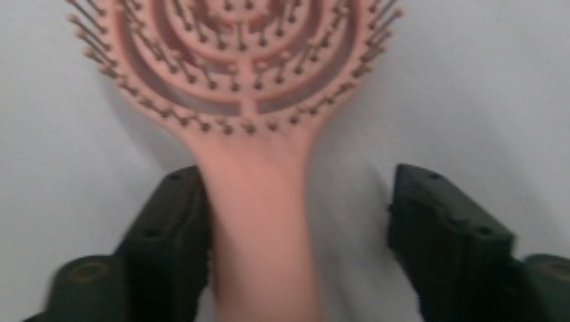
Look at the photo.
| range offset the surface at 343,237 behind the surface at 355,6 (cm) | 2.9 |
| farther of the surface at 205,8 and the surface at 464,144 | surface at 464,144 |
| the surface at 233,201 camera depth (cm) | 7.9 |
